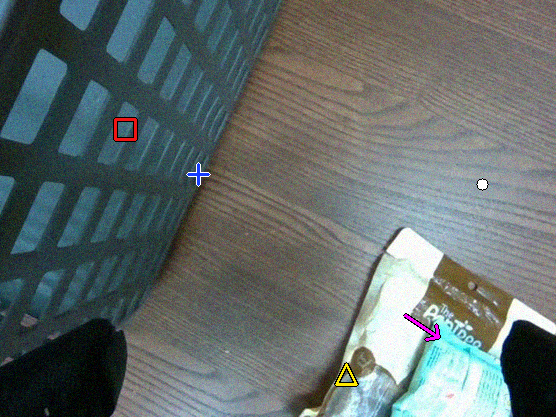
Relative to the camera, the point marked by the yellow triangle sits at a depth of 29 cm.
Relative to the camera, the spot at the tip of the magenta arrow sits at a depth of 29 cm.
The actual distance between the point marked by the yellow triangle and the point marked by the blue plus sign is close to 20 cm.
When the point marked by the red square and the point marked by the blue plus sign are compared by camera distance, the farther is the point marked by the blue plus sign.
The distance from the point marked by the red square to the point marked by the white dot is 28 cm.
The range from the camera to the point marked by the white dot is 31 cm.
